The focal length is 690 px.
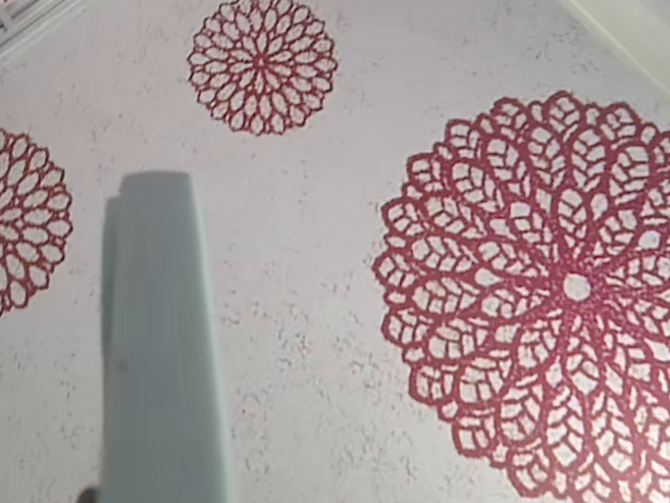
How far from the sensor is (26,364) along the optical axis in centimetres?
70.3

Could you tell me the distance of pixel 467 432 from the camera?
74.2 centimetres

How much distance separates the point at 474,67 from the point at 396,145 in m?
0.123

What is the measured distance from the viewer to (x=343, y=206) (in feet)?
2.510

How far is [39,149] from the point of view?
2.423ft

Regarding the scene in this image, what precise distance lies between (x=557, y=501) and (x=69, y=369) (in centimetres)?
47.7

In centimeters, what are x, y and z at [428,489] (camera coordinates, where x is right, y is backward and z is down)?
(7.5, -73.0, 20.2)

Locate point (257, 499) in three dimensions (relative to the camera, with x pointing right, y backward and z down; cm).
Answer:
(-8.4, -71.1, 22.0)

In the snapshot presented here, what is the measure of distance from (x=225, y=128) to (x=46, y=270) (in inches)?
9.88

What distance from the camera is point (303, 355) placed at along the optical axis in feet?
2.416

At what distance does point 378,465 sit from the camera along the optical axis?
2.387ft

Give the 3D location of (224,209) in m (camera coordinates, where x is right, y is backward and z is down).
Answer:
(-0.125, -0.751, -0.043)

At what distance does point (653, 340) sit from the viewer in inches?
30.49

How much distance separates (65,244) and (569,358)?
0.520 metres

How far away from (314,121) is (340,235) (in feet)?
0.400

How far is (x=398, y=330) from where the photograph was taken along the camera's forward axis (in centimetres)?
75.0

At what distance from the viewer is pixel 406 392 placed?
0.742 m
